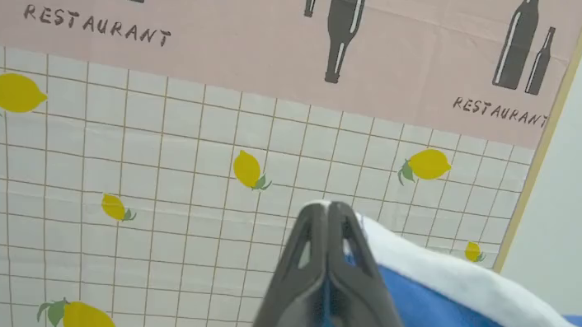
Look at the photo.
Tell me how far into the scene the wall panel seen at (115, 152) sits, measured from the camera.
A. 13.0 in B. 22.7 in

B

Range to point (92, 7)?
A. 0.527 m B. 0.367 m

A

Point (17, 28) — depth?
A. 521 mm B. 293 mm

A

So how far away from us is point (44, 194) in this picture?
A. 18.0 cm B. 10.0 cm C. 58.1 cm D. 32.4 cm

C

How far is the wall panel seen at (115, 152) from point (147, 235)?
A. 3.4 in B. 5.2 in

B

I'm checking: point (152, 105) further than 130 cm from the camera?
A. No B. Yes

A

